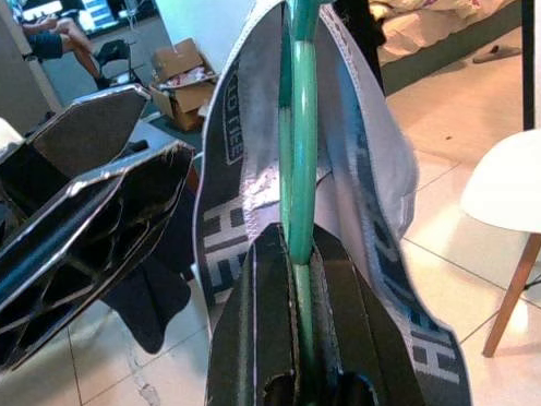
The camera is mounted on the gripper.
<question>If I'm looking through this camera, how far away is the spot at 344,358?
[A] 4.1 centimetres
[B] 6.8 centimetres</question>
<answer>[B]</answer>
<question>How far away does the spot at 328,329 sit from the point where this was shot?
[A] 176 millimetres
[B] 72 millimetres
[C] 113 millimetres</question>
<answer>[B]</answer>
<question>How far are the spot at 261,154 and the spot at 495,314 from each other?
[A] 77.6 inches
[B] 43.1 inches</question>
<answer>[B]</answer>
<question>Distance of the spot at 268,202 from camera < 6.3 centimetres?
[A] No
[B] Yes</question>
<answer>[A]</answer>
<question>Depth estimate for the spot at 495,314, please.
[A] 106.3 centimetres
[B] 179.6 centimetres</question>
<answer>[A]</answer>
